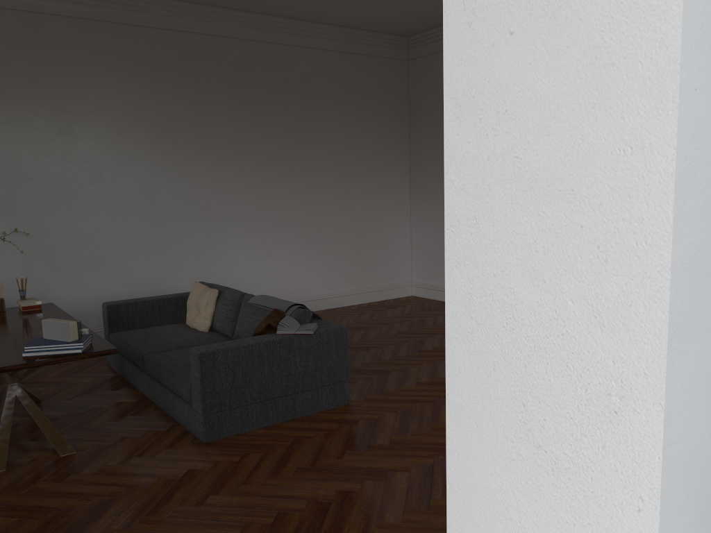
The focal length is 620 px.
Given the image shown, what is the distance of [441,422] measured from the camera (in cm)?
452

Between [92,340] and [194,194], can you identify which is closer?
[92,340]

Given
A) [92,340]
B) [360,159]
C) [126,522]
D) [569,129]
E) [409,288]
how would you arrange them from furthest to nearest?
[409,288]
[360,159]
[92,340]
[126,522]
[569,129]

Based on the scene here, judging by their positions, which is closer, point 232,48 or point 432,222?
point 232,48

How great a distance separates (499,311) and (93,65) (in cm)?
727

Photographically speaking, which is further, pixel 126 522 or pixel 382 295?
pixel 382 295

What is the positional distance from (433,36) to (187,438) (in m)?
6.88

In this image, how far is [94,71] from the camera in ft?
22.5

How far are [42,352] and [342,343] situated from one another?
83.4 inches

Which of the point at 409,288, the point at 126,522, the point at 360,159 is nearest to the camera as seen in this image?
the point at 126,522

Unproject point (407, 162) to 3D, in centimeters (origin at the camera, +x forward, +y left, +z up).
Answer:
(962, -81, 183)

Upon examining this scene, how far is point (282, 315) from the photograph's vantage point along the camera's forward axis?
4969 millimetres

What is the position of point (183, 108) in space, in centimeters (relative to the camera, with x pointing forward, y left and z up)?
(749, 209, 209)

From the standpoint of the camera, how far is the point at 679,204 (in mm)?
1148

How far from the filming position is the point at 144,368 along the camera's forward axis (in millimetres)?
5301

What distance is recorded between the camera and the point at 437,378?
5560mm

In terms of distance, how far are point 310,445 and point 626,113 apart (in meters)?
3.86

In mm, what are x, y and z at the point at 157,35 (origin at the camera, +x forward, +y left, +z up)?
(7221, 2325, 2866)

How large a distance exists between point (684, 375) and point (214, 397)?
11.5 ft

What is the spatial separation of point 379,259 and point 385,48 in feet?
10.3

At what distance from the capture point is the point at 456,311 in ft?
2.63

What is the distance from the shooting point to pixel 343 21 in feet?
27.7

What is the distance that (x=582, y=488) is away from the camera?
26.5 inches
